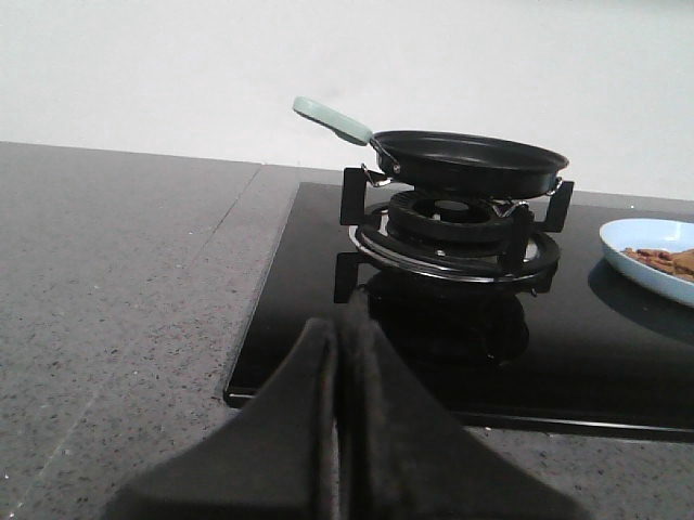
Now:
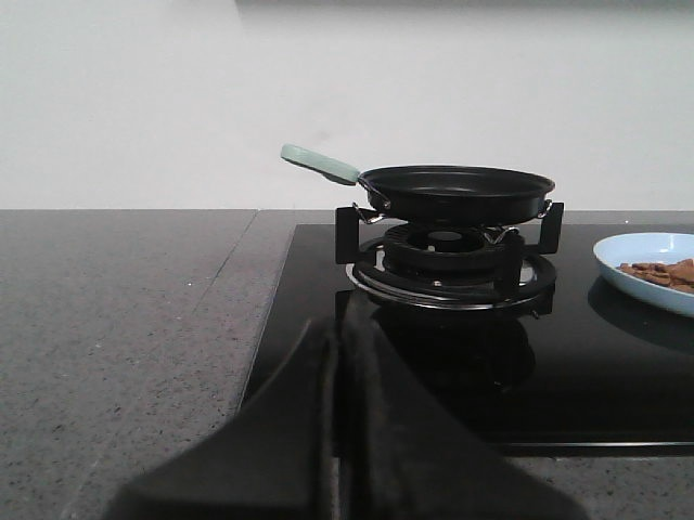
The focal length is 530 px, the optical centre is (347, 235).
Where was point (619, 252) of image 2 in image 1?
[625, 237]
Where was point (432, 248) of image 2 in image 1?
[437, 217]
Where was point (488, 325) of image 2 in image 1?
[487, 298]
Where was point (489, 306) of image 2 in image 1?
[490, 279]
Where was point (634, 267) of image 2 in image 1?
[639, 252]
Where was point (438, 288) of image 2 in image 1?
[441, 258]
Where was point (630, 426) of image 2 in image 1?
[624, 408]
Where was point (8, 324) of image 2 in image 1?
[5, 258]
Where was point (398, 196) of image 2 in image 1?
[408, 161]
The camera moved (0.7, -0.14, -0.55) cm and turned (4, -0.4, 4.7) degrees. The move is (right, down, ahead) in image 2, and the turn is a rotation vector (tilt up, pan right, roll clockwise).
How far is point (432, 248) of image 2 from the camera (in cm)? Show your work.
Match in image 1: (437, 217)
Lens distortion: small
With the camera's turn undone = (437, 217) rotated by (-4, 0.4, -4.7) degrees = (441, 247)
Disparity in x = 441 - 432 = 9 px, too small to triangulate
Depth by eye ≈ 45.7 cm
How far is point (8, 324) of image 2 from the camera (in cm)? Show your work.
Match in image 1: (5, 258)
Lens distortion: small
With the camera's turn undone = (5, 258) rotated by (-4, 0.4, -4.7) degrees = (12, 323)
Disparity in x = 12 - 8 = 4 px, too small to triangulate
Depth by eye ≈ 39.4 cm
